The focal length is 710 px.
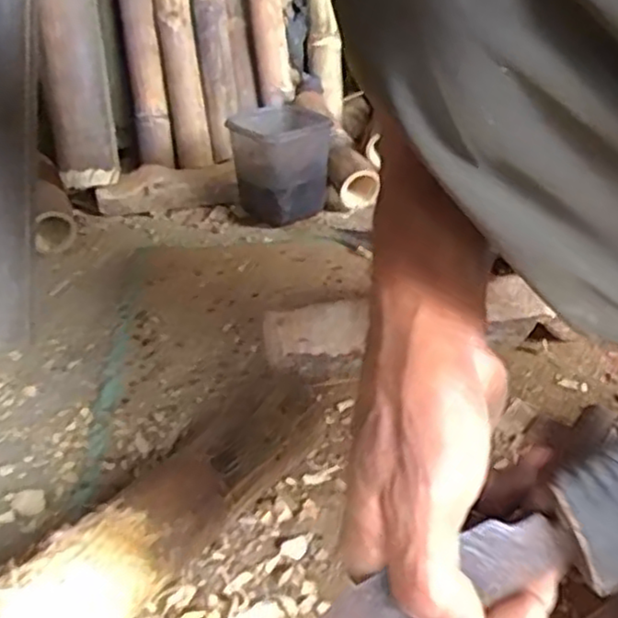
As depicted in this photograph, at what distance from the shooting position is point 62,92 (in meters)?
0.832

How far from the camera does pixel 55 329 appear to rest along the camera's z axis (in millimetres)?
692

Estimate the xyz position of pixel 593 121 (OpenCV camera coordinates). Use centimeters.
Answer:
(7.5, -4.9, 18.2)

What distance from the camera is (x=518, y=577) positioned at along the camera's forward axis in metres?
0.275

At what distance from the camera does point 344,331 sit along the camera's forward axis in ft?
1.930

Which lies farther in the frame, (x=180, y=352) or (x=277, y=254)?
(x=277, y=254)

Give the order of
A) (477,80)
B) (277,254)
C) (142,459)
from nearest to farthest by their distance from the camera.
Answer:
(477,80) < (142,459) < (277,254)

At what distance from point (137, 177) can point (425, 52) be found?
0.811m

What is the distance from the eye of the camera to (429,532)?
247mm

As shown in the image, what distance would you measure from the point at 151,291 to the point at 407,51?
61.2cm

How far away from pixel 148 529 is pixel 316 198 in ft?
1.821

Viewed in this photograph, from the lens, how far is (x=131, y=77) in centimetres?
103.0

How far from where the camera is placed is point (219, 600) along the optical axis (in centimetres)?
43.4

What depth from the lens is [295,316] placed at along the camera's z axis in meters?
0.594

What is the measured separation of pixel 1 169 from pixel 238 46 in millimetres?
574

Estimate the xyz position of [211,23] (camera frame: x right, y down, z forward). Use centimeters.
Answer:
(-14.3, -42.8, 105.4)

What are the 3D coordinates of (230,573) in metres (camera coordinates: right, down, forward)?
(-0.048, 0.164, 0.453)

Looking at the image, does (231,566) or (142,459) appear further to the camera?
(142,459)

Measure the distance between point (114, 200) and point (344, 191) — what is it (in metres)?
0.291

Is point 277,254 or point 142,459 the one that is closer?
point 142,459

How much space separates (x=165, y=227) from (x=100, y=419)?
1.235ft

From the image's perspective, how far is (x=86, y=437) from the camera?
56.9cm

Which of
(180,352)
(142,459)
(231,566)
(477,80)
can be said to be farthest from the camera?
(180,352)
